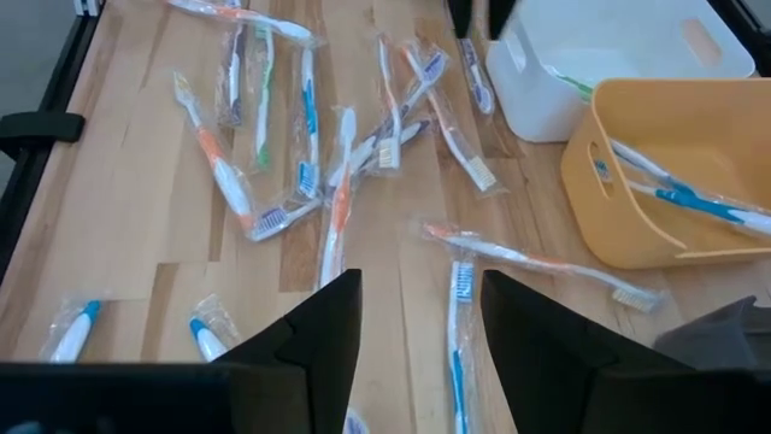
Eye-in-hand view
The toothbrush at pixel (70, 336) is at a depth of two hundred forty-eight millimetres.
On the wrist cam picture, the toothbrush at pixel (70, 336) is away from where the fingers aim, vertically, by one hundred two millimetres down.
The left/right gap between the gripper fingers and the toothbrush at pixel (70, 336) measures two hundred thirteen millimetres left.
